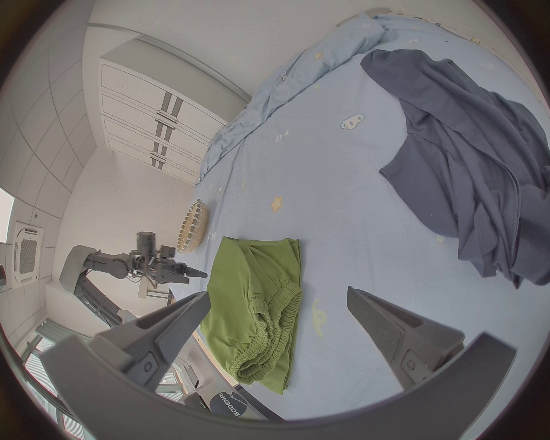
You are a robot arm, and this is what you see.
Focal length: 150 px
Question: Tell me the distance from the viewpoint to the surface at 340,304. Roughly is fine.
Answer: 17 centimeters

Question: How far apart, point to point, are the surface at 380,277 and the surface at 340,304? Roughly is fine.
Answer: 6 centimeters

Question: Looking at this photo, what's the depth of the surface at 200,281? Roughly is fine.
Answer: 51 centimeters

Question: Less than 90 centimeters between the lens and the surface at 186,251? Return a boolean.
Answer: true

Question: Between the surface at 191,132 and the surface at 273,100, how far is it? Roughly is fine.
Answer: 125 centimeters

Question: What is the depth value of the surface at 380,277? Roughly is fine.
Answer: 15 centimeters

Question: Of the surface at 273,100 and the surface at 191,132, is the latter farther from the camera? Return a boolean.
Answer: true

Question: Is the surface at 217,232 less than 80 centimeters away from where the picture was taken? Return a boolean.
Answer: true

